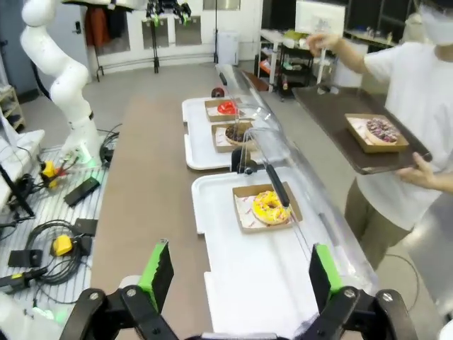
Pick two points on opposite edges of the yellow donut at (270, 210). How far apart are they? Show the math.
Physical span ~ 9.0 cm
Edges: (257, 195), (281, 223)
Apparent span = sqrt((281 - 257)**2 + (223 - 195)**2) = 37 px
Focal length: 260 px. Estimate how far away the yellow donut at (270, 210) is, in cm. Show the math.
Depth = focal length * physical span / apparent span = 260 * 9.0 / 37 = 63.2 cm
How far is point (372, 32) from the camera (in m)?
3.751
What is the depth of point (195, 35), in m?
3.743
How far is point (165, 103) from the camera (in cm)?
107.4
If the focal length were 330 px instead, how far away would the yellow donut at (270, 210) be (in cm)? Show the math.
Depth = focal length * physical span / apparent span = 330 * 9.0 / 37 = 80.3 cm
